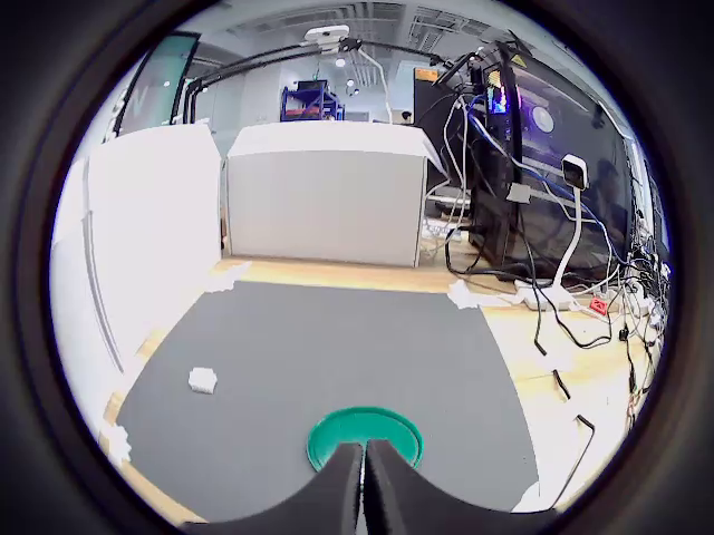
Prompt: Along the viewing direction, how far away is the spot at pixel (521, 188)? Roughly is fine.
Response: ~42 centimetres

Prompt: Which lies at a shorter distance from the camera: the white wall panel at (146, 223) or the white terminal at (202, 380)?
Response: The white terminal

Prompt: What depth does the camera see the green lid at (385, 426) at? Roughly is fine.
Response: ~22 centimetres

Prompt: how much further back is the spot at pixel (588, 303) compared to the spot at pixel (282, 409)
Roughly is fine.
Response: ~17 centimetres

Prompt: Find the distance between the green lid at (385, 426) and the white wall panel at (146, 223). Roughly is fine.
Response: ~34 centimetres

